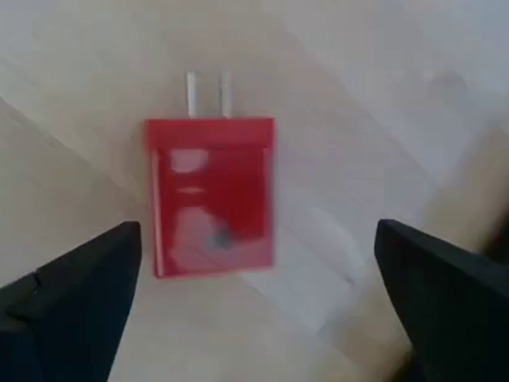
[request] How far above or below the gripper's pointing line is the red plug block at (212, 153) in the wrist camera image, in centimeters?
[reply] 0.9 centimetres up
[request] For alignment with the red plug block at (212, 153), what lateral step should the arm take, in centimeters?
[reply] 1.6 centimetres to the left
